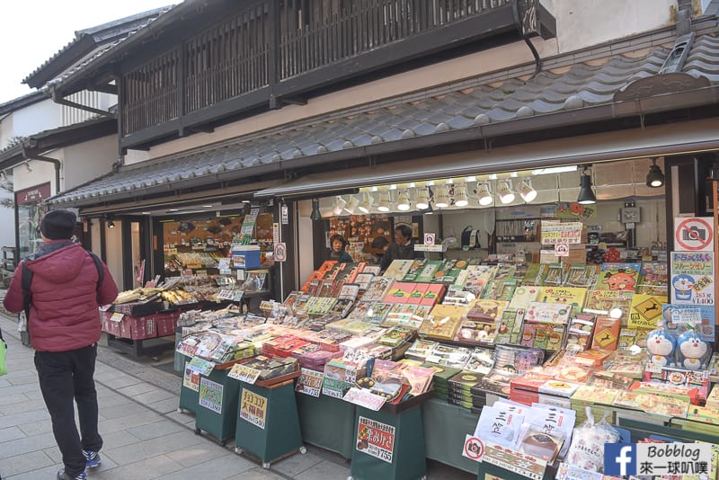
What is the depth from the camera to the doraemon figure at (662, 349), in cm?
391.4
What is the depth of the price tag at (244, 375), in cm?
477.0
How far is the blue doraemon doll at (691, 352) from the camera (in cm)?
379.1
